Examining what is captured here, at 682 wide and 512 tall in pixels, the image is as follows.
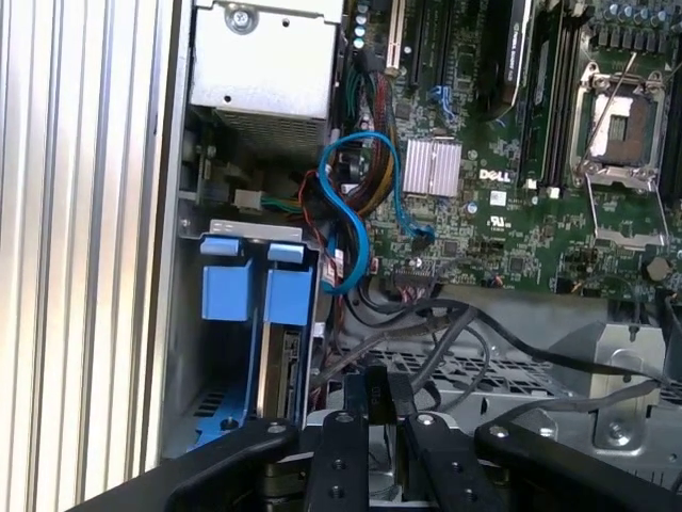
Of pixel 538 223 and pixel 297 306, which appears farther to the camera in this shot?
pixel 538 223

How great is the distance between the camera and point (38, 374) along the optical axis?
1.172 feet

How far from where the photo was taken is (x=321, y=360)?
27.0 cm

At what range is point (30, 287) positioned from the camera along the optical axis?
0.35 metres

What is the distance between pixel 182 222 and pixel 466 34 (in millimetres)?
272

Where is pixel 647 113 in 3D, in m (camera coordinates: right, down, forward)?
(0.253, -0.122, 0.346)

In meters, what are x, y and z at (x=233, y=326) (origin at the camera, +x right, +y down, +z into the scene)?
(-0.087, 0.053, 0.339)

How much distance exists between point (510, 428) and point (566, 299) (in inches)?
11.84

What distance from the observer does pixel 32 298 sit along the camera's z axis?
1.154 ft

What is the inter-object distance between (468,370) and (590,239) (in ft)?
0.52

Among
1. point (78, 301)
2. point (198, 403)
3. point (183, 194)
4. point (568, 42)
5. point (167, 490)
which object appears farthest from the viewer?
point (78, 301)

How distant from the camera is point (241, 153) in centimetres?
25.8

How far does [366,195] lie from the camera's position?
28.3 cm

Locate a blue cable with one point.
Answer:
(362, 240)

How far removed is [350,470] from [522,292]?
317mm

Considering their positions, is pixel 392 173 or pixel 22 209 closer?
pixel 392 173

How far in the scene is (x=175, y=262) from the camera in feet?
0.67

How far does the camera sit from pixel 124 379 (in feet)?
1.19
